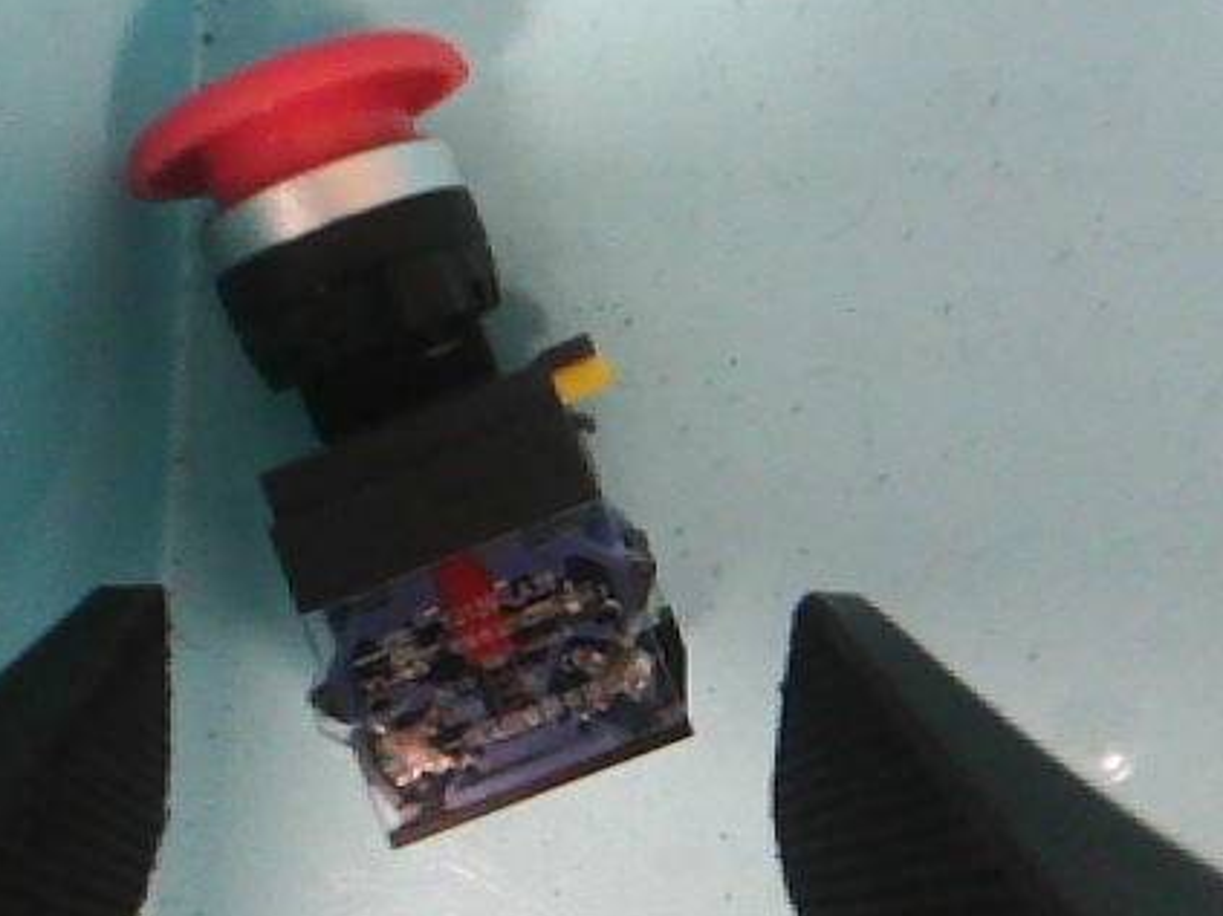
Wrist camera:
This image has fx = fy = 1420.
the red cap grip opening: 1.1 cm.
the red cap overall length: 3.7 cm.
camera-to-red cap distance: 14.8 cm.
